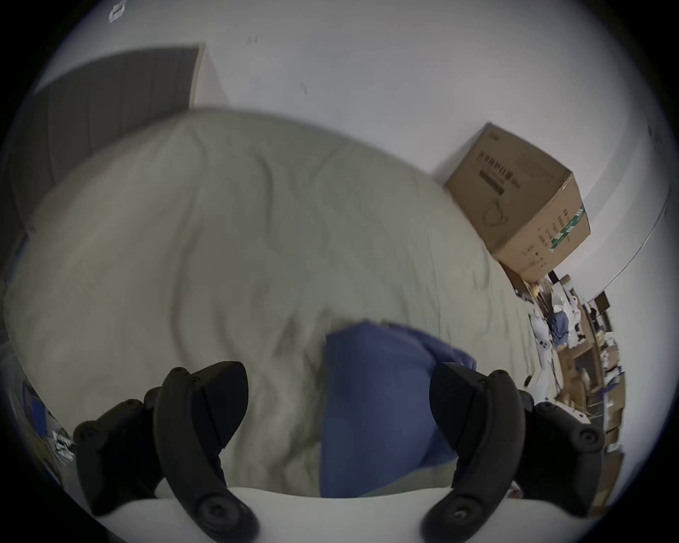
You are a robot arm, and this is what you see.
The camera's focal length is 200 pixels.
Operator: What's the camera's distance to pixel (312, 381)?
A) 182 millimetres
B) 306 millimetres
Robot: A
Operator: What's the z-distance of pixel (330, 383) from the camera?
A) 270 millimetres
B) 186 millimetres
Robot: B
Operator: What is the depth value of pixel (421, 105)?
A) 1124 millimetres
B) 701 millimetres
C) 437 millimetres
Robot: B
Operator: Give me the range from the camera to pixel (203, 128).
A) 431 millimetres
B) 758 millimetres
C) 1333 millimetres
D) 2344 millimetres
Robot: A
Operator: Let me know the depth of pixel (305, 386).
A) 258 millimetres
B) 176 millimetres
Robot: B
